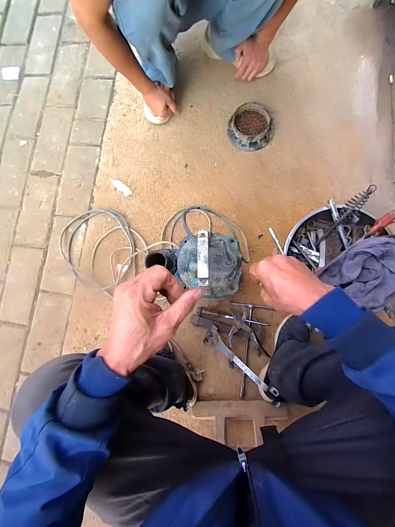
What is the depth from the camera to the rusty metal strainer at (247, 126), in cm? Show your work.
Opposite edges: (250, 101), (250, 151)
True size across the line of sight ≈ 19.3 cm
Apparent size = 151 - 101 = 50 px
Focal length ≈ 230 px
Depth = focal length * true size / apparent size = 230 * 19.3 / 50 = 88.8 cm
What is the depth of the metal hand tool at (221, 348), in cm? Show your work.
Opposite edges: (207, 331), (280, 405)
True size across the line of sight ≈ 33.6 cm
Apparent size = sqrt((280 - 207)^2 + (405 - 331)^2) = 104 px
Depth = focal length * true size / apparent size = 230 * 33.6 / 104 = 74.3 cm
